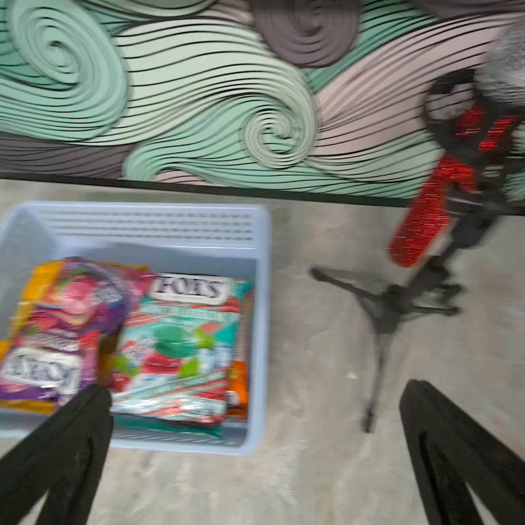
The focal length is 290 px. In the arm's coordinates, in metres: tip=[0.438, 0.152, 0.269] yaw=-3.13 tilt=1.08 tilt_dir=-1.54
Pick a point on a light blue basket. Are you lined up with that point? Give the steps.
Light blue basket: pixel (208, 239)
Where the gripper would land, going straight down: (260, 468)
Gap right in the picture ≈ -0.072 m
Gap up in the picture ≈ 0.263 m
Picture right, in the arm's axes = (cos(yaw), sin(yaw)) = (cos(-3.13), sin(-3.13)) = (-1.000, -0.012)
Picture up, in the arm's axes = (-sin(yaw), cos(yaw)) = (0.012, -1.000)
Move = gap right × picture right + gap up × picture up = -0.072 × (-1.000, -0.012) + 0.263 × (0.012, -1.000) = (0.075, -0.262) m
New position = tip + move = (0.438, 0.152) + (0.075, -0.262) = (0.513, -0.110) m
Length of the move = √(0.075² + (-0.262)²) = 0.273 m
Lined up (within 0.02 m)? 0.273 ≥ 0.02, so no
